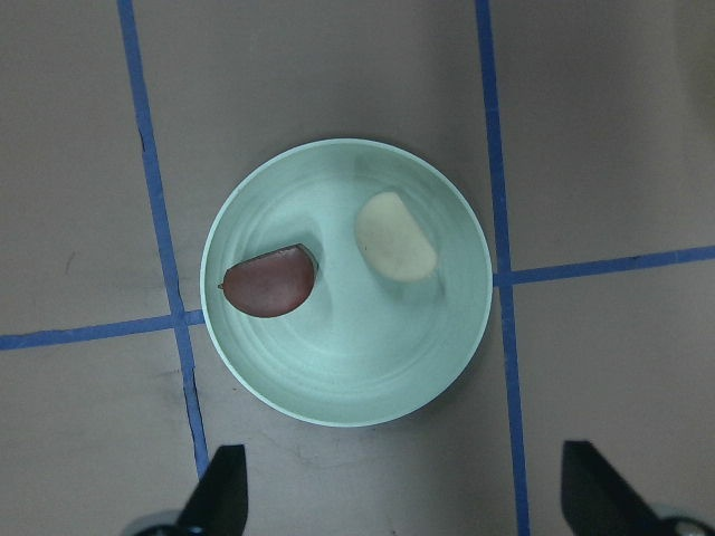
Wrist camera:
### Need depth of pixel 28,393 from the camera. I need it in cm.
About 38.2 cm.

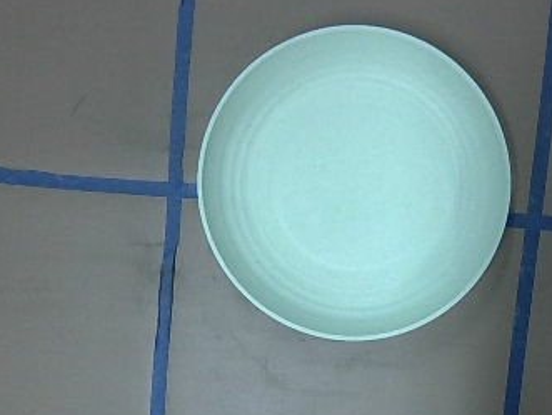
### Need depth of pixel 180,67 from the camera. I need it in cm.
About 54.1 cm.

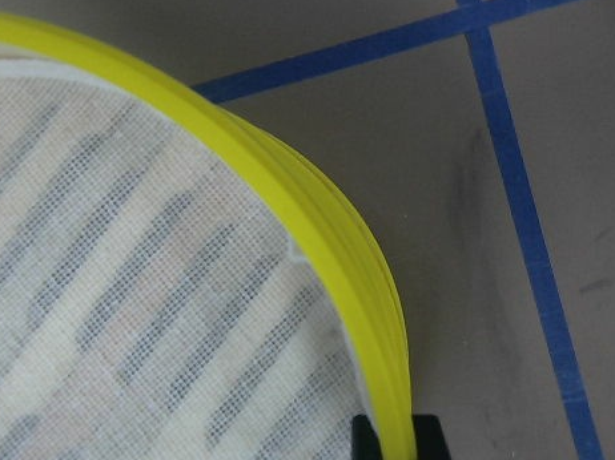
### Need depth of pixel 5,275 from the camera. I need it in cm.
About 17.6 cm.

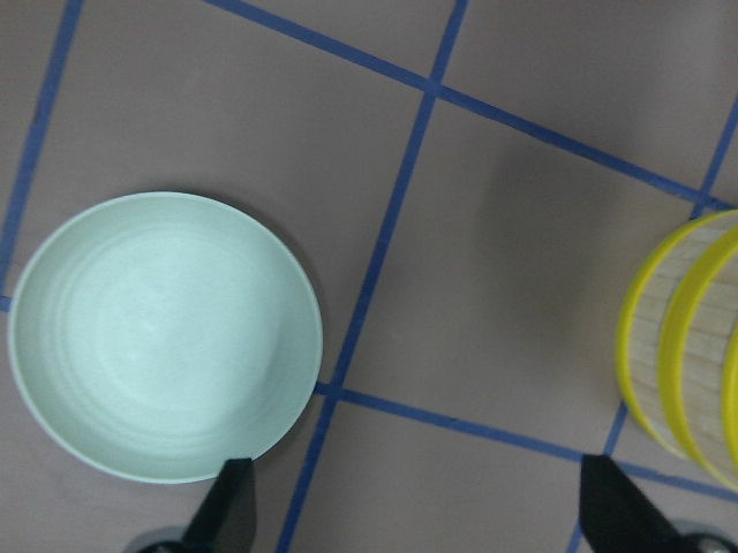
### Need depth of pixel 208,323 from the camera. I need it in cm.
About 38.5 cm.

